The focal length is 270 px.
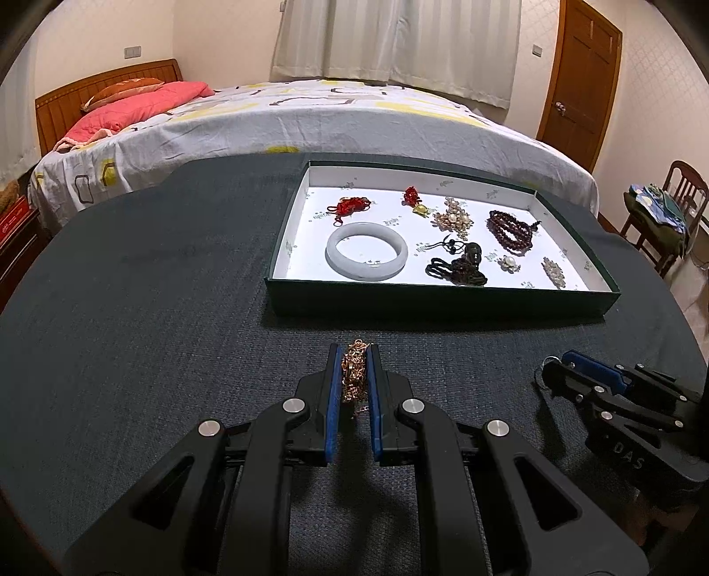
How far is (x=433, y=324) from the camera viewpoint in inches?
7.23

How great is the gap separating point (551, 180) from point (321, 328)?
0.661 metres

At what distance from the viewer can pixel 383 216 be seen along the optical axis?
279mm

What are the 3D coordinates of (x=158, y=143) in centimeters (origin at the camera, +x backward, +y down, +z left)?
(-47.1, -35.0, 48.2)

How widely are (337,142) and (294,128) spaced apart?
0.317 feet

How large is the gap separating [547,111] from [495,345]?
2.364 m

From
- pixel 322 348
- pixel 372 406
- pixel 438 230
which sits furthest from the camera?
pixel 438 230

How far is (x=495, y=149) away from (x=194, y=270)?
0.593 metres

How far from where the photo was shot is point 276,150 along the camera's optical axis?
1.636 ft

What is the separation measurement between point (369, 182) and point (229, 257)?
19.1 cm

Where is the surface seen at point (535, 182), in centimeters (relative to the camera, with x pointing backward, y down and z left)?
(-50.9, -24.5, -42.6)

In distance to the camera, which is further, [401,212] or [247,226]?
[401,212]

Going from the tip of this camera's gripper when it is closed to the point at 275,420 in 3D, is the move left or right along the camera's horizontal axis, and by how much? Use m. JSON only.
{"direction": "left", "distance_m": 0.023}

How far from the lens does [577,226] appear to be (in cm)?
34.9

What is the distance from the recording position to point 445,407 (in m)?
0.141

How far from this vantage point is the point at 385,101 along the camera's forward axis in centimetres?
61.3

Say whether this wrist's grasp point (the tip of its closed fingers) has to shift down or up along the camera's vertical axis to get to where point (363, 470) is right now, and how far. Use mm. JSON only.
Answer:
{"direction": "down", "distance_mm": 58}

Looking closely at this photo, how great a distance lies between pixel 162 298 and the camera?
180mm

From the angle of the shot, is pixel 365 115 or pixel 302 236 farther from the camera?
pixel 365 115

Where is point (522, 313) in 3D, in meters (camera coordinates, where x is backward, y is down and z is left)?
(-0.183, 0.021, -0.130)

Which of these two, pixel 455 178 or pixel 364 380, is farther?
pixel 455 178

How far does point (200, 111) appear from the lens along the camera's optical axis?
597 mm

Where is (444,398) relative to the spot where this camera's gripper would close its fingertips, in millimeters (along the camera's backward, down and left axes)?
(-14, 31, -53)

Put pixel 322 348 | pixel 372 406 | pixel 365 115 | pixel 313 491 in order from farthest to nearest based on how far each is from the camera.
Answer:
pixel 365 115
pixel 322 348
pixel 313 491
pixel 372 406

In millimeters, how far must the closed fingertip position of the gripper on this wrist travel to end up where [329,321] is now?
53

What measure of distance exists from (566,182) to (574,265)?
0.438m

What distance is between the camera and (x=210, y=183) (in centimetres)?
33.0
